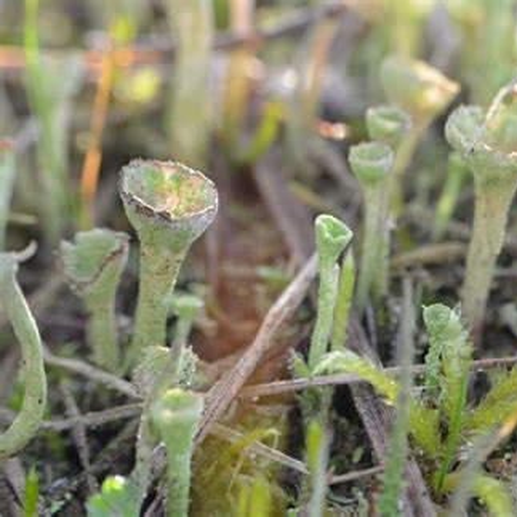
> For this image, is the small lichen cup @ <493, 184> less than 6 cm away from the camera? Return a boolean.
False
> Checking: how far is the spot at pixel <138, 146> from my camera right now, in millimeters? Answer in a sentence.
The spot at pixel <138, 146> lies at roughly 137 mm from the camera.
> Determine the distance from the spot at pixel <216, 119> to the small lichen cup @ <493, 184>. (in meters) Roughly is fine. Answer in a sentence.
Taking depth into account, the spot at pixel <216, 119> and the small lichen cup @ <493, 184> are 0.04 m apart.
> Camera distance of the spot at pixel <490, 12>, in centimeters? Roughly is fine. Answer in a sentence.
The camera sees the spot at pixel <490, 12> at a depth of 13 cm.
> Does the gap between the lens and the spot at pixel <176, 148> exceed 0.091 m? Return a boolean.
True
